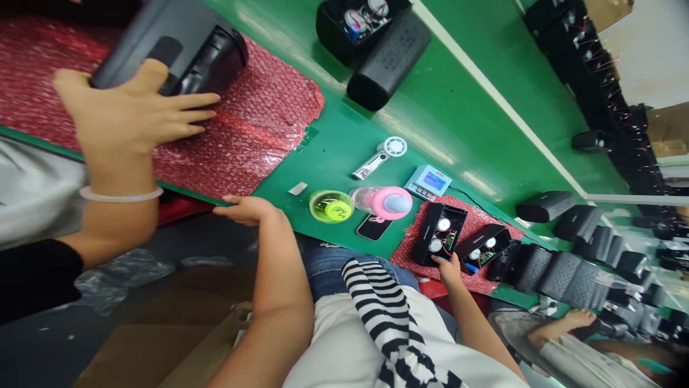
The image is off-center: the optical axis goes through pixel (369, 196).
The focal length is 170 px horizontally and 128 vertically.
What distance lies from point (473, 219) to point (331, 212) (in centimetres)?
58.2

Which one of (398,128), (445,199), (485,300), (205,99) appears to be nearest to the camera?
(205,99)

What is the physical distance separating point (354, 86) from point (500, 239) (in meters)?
0.732

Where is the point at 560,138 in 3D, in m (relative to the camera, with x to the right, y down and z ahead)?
(0.962, -0.390, 0.858)

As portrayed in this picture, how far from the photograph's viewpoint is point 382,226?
0.461 meters

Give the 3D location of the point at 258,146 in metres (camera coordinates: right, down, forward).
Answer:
(-0.224, -0.132, 0.340)

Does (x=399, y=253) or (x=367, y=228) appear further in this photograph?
(x=399, y=253)

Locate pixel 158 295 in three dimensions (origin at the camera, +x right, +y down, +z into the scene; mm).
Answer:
(-1407, 869, 1121)

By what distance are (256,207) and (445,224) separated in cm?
47.0

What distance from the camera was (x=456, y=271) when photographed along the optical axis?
43.0 centimetres

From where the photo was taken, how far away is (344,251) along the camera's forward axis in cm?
41.5

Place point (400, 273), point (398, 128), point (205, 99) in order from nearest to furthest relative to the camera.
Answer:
point (205, 99) → point (400, 273) → point (398, 128)

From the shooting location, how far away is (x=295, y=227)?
38.9cm

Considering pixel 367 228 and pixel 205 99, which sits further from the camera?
pixel 367 228

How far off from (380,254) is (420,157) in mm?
381

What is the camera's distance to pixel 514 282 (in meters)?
0.679

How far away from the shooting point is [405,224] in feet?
1.622

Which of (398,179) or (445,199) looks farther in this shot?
(445,199)

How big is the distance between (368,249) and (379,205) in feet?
0.812

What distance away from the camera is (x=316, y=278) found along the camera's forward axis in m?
0.336

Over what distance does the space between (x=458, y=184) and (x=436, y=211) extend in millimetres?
178

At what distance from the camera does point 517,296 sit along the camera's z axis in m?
0.780

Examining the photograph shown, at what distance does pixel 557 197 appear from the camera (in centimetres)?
67.0
